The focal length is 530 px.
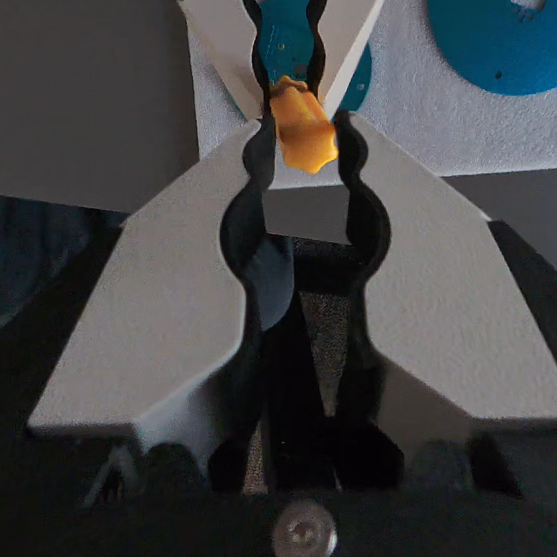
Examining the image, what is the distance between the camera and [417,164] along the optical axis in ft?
0.349

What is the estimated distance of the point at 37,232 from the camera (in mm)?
445

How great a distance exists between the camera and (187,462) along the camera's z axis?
0.066 meters

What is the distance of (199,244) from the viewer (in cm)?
9.3

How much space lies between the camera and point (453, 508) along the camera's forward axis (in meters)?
0.057

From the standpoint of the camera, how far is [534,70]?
0.281 meters

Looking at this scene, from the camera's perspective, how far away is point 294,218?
322mm
